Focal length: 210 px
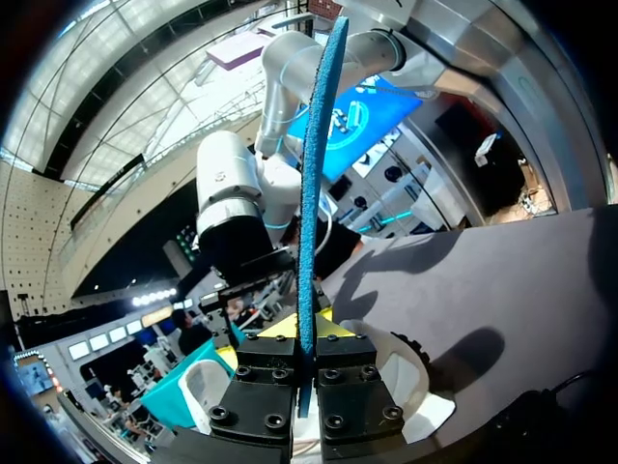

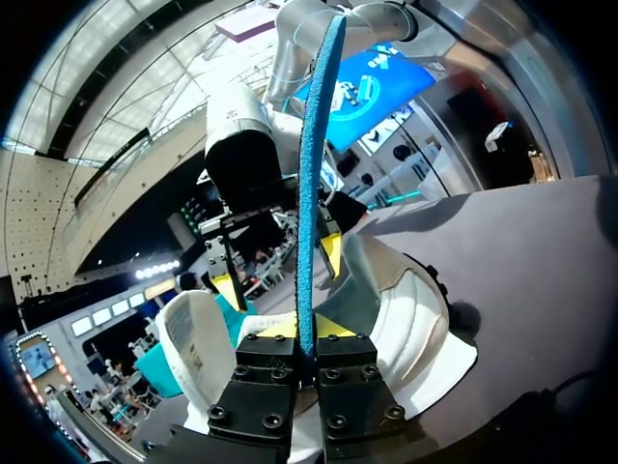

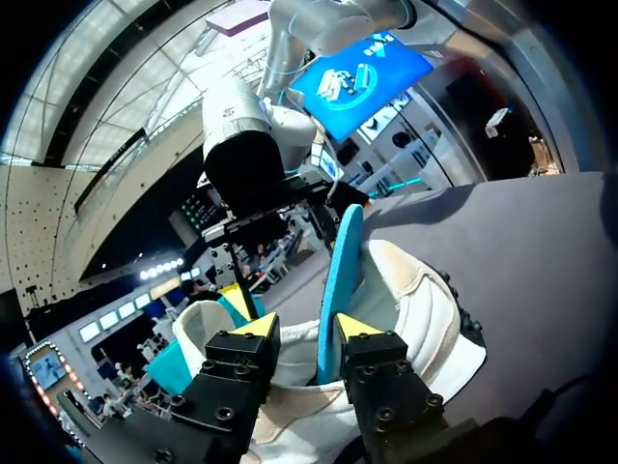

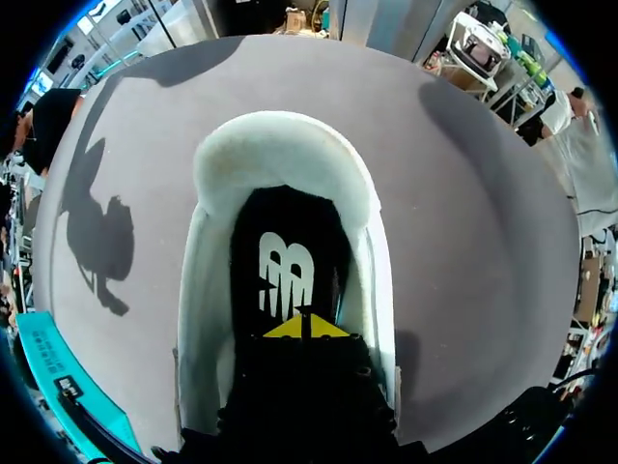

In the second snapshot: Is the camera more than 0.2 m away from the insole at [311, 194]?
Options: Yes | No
No

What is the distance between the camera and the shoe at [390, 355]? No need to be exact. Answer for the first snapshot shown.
0.1 m

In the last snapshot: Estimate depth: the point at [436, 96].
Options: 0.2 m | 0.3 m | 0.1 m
0.2 m

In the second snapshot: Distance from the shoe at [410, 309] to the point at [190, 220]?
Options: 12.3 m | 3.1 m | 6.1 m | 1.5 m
6.1 m

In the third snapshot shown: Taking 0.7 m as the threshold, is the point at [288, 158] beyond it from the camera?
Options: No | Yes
No

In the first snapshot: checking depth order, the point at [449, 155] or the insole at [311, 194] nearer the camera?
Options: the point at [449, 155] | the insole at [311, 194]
the insole at [311, 194]

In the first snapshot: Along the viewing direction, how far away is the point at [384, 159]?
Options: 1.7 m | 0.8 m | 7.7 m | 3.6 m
3.6 m

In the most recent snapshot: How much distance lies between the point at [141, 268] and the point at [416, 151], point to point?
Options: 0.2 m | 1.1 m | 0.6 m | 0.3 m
0.3 m

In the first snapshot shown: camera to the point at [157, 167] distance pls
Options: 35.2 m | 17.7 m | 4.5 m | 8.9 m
4.5 m

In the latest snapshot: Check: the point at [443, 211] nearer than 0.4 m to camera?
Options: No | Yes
Yes

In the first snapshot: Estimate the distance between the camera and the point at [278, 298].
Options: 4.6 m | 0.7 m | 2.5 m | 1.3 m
2.5 m

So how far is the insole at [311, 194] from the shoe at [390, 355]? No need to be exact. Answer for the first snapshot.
0.1 m

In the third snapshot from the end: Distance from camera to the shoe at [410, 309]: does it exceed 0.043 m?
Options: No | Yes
Yes

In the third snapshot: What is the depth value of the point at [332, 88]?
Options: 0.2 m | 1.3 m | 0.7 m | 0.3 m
1.3 m

